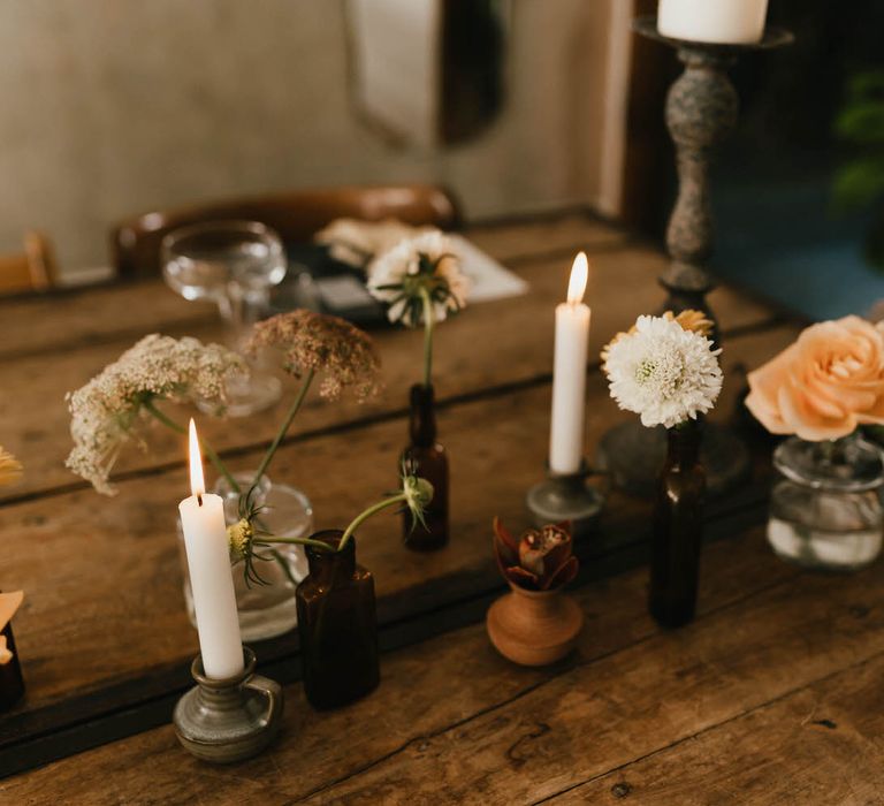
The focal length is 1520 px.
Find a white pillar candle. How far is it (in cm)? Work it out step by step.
Pixel: (211, 573)
Edge pixels: (190, 421), (225, 675)
Apparent size = sqrt((225 - 190)^2 + (675 - 421)^2) = 256 px
True size ≈ 11.9 cm
Depth = focal length * true size / apparent size = 1520 * 11.9 / 256 = 70.7 cm
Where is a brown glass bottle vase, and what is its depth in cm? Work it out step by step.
Pixel: (677, 529)
Edge pixels: (670, 625), (688, 420)
Apparent size = sqrt((688 - 670)^2 + (625 - 420)^2) = 206 px
True size ≈ 11.1 cm
Depth = focal length * true size / apparent size = 1520 * 11.1 / 206 = 81.9 cm
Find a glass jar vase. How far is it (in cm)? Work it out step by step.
Pixel: (274, 570)
Edge pixels: (257, 640), (269, 480)
Apparent size = sqrt((269 - 257)^2 + (640 - 480)^2) = 160 px
True size ≈ 8.8 cm
Depth = focal length * true size / apparent size = 1520 * 8.8 / 160 = 83.6 cm
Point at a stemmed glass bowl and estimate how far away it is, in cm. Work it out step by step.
Pixel: (231, 288)
Edge pixels: (211, 221), (261, 410)
Apparent size = sqrt((261 - 211)^2 + (410 - 221)^2) = 196 px
True size ≈ 14.4 cm
Depth = focal length * true size / apparent size = 1520 * 14.4 / 196 = 111.7 cm
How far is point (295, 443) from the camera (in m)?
1.02
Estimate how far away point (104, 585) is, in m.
0.88
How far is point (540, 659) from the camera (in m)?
0.80
